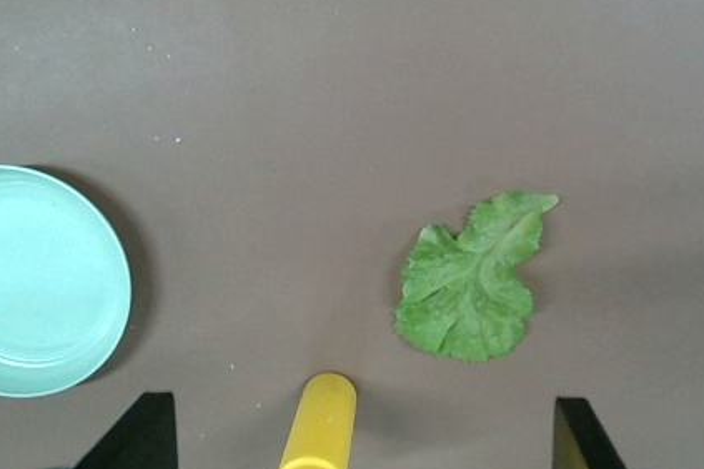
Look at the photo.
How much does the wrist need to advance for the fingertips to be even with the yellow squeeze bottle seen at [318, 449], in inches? 10.4 in.
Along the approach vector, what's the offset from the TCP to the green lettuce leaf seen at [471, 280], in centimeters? 36.9 cm.
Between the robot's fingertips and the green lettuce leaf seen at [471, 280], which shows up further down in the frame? The robot's fingertips.
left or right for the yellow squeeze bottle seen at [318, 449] Left.
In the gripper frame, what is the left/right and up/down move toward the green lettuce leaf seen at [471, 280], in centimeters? 6.3 cm to the right, then 6.9 cm down.
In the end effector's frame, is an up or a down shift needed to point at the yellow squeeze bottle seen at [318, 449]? Down.
